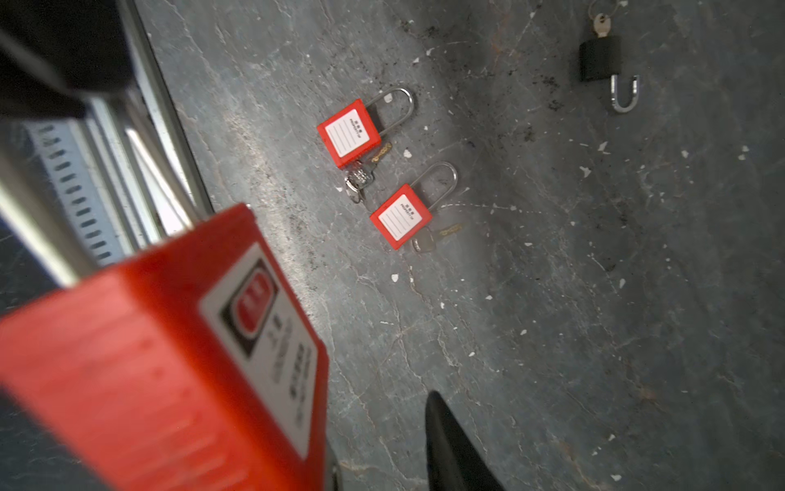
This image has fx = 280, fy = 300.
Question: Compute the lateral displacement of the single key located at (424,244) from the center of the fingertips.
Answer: right by 2.0 inches

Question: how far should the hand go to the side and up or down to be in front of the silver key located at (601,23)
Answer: right by 7.8 inches, up by 5.5 inches

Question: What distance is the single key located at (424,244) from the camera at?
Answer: 10.7 inches

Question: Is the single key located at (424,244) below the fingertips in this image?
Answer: no

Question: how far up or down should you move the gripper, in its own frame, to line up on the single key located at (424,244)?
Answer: down by 1.3 inches

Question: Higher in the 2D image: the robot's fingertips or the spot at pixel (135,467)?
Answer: the robot's fingertips

